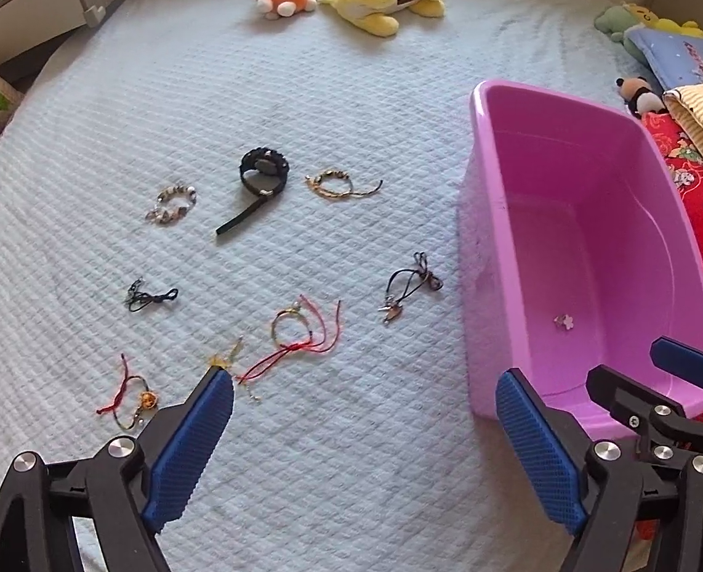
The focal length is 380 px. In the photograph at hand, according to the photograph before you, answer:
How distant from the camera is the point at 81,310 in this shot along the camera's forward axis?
1.394 ft

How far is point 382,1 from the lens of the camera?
1.840ft

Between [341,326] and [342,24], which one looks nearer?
[341,326]

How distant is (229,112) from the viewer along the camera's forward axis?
0.546m

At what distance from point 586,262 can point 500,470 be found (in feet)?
1.009

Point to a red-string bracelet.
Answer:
[298, 333]

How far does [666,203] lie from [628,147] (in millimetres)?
94

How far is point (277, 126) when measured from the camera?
1.754ft

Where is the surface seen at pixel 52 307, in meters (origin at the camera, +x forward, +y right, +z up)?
(0.425, -0.438, -0.037)

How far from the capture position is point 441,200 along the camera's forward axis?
0.490 meters

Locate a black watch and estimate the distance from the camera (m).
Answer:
(262, 175), 0.503 m

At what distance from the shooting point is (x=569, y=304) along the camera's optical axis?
0.440m

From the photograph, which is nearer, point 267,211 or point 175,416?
point 175,416

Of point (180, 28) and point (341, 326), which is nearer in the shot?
point (341, 326)

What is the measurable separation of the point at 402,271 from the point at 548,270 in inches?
7.94

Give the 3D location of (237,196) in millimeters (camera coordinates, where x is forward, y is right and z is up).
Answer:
(490, -156, 120)

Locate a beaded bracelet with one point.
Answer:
(173, 204)

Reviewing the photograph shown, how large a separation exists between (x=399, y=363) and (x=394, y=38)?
61.1 centimetres

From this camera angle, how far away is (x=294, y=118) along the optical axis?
1.772 ft

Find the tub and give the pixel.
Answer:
(479, 203)

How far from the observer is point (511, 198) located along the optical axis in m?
0.489

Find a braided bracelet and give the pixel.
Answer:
[338, 185]
